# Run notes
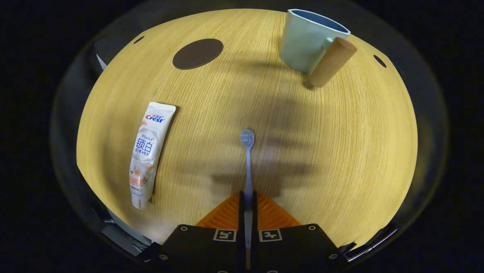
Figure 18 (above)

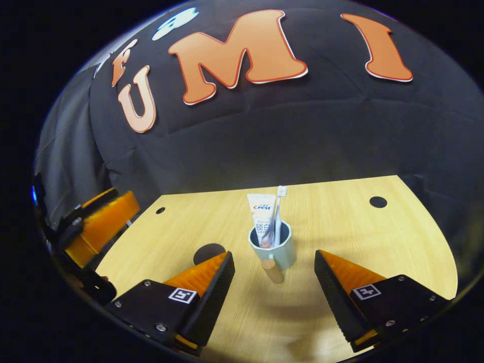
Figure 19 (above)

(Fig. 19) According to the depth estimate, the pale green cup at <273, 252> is 228 millimetres from the camera.
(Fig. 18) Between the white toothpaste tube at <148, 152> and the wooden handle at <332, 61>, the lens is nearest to the wooden handle.
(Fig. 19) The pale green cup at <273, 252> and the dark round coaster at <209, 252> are 204 millimetres apart.
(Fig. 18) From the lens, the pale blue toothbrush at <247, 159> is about 139 millimetres away.
